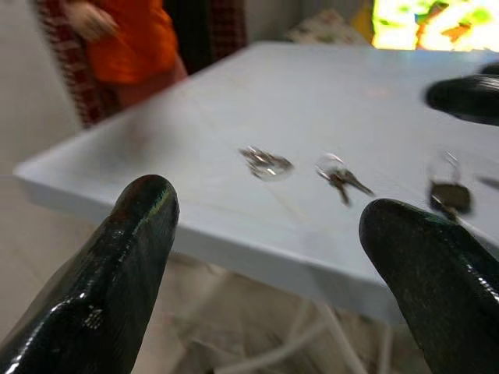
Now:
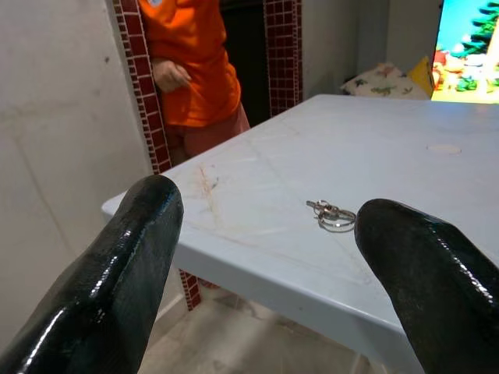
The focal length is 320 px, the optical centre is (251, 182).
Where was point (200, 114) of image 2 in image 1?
[132, 67]
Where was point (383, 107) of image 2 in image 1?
[324, 55]
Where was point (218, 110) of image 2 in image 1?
[152, 61]
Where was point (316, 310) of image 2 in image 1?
[249, 257]
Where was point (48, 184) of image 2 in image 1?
out of view
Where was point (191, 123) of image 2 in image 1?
[122, 77]
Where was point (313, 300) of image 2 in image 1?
[245, 247]
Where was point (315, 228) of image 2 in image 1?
[249, 177]
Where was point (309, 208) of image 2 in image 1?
[244, 158]
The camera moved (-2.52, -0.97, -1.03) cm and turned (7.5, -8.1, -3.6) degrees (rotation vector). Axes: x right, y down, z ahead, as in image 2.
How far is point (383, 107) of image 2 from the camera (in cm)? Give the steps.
Same point in image 1: (324, 55)
Lens distortion: small
Corrected for the turn = (324, 55) rotated by (-7.5, 8.1, 3.6) degrees = (376, 103)
Parallax in x = 376 - 383 = -7 px, too small to triangulate
Depth by eye ≈ 87.0 cm
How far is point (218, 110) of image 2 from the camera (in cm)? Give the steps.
Same point in image 1: (152, 61)
Lens distortion: small
Corrected for the turn = (152, 61) rotated by (-7.5, 8.1, 3.6) degrees = (209, 106)
Parallax in x = 209 - 218 = -9 px, too small to triangulate
Depth by eye ≈ 93.1 cm
